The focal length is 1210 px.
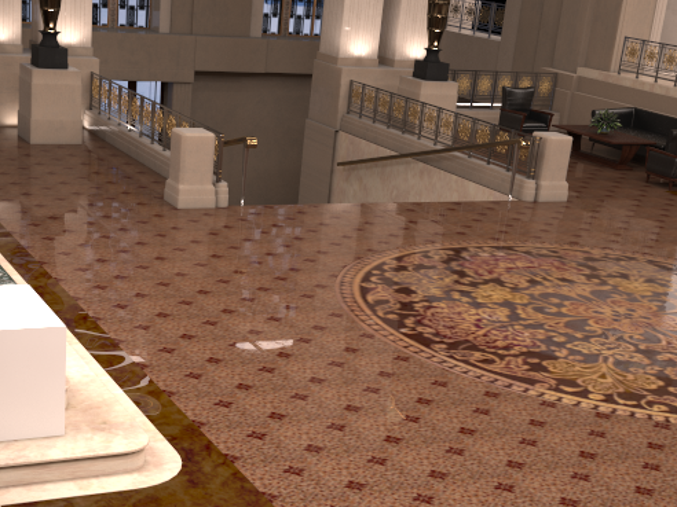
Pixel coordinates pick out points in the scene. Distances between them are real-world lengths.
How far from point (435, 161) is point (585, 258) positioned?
4.77m

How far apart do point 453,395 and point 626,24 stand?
14.3 meters

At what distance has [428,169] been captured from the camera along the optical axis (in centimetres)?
1751

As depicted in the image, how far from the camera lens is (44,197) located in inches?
523

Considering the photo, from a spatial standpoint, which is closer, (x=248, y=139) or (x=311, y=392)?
(x=311, y=392)

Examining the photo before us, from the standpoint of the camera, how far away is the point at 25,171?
571 inches

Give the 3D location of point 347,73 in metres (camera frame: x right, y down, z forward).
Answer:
(0.13, -2.80, 19.66)

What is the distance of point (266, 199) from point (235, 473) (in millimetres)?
21040

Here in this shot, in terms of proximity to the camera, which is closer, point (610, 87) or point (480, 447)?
point (480, 447)

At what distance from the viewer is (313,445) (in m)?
7.45

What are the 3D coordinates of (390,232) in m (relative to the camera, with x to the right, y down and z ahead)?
(0.55, -0.21, 13.24)

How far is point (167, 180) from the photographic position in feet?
44.9

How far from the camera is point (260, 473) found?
698 centimetres

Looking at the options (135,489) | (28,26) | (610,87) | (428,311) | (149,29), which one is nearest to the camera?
(135,489)

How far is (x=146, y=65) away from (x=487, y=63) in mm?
6815

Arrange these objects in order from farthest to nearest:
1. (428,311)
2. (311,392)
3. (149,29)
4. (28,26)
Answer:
1. (149,29)
2. (28,26)
3. (428,311)
4. (311,392)

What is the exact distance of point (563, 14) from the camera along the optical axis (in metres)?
22.4

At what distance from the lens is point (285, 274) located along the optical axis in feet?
36.9

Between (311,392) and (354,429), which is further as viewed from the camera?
(311,392)

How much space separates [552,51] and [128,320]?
15.1 metres

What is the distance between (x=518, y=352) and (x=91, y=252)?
4.14m

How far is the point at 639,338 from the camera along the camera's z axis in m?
10.4

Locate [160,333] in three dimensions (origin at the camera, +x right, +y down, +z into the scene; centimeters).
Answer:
(-137, 61, 925)
